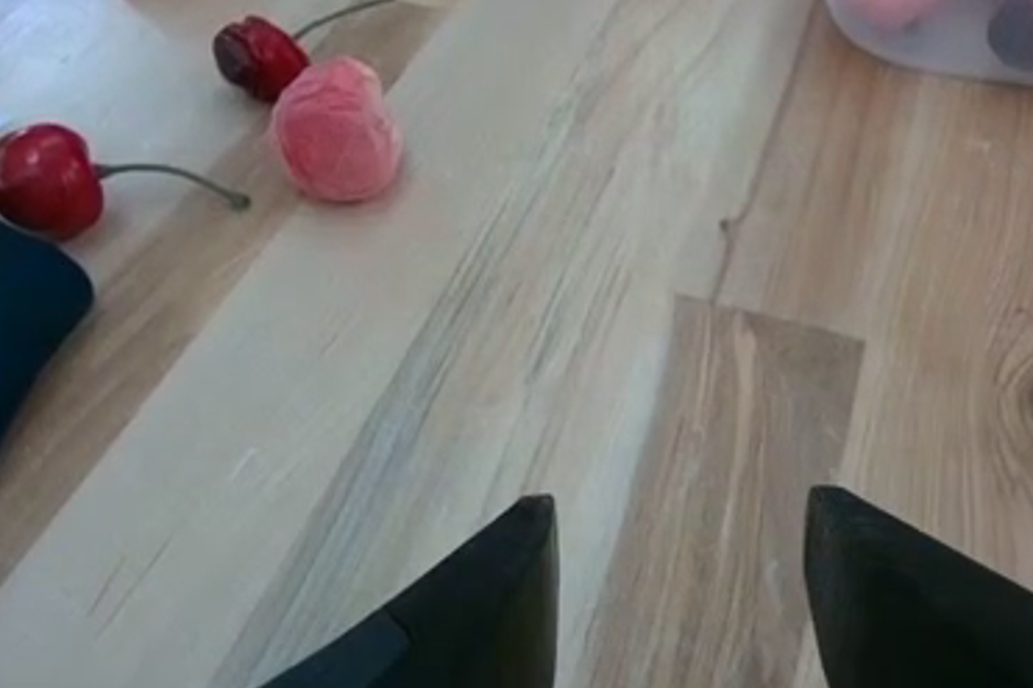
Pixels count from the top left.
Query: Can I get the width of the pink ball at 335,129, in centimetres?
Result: About 2.5 cm
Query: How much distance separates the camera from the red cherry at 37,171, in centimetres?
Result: About 19.1 cm
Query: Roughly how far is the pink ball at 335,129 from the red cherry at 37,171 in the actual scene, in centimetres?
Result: About 6.4 cm
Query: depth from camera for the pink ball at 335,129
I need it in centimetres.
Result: About 19.6 cm
